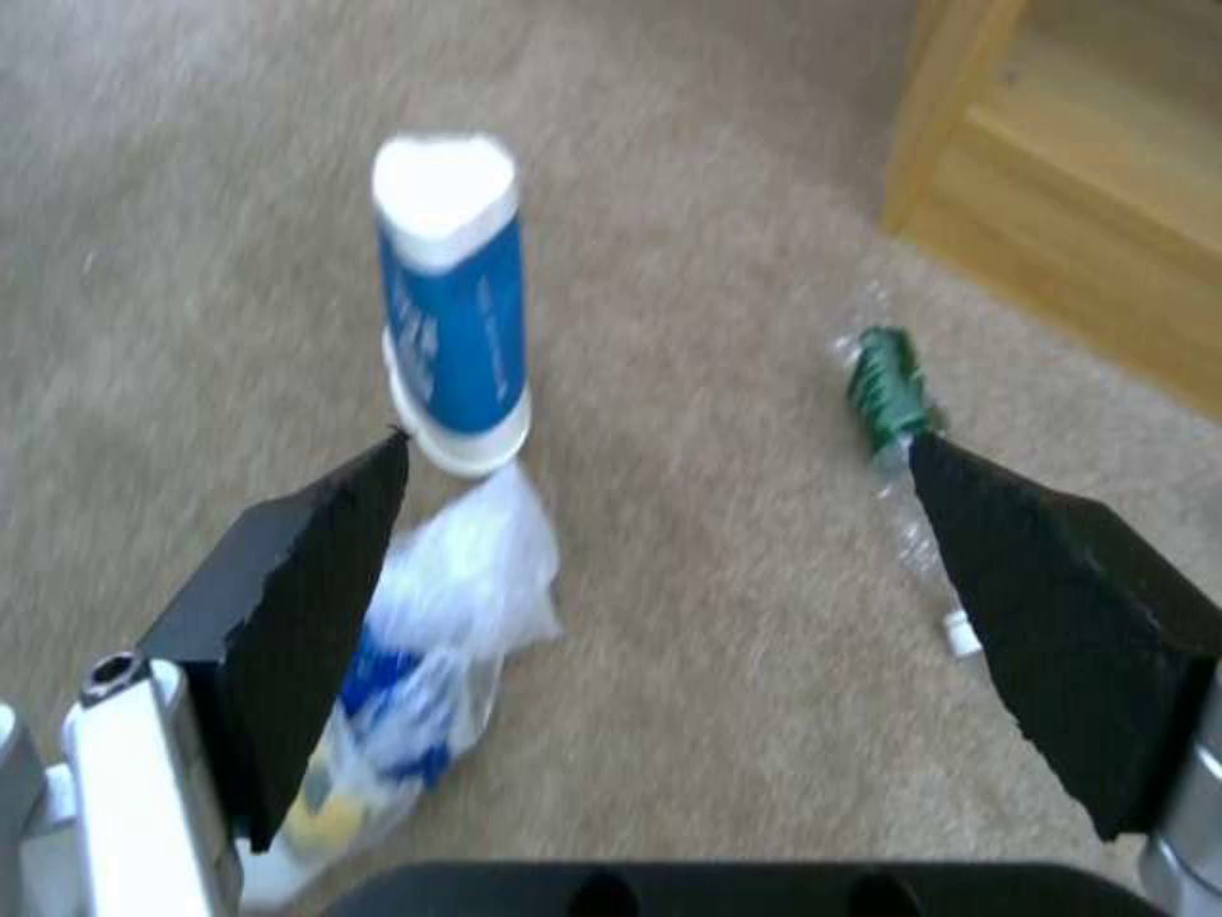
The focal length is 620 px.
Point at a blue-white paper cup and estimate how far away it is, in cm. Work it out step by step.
Location: (453, 333)
Endpoints: (385, 310), (526, 299)
Size in pixels = √((526 − 385)² + (310 − 299)²) = 141 px
Physical size ≈ 7.0 cm
Depth = focal length × physical size / size in pixels = 620 × 7.0 / 141 = 30.8 cm
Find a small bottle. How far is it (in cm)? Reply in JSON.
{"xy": [892, 395], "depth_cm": 36.7}
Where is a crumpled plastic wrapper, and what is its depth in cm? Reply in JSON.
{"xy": [434, 624], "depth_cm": 25.6}
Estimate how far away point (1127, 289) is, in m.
0.475
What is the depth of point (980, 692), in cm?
35.6
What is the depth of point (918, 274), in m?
0.511
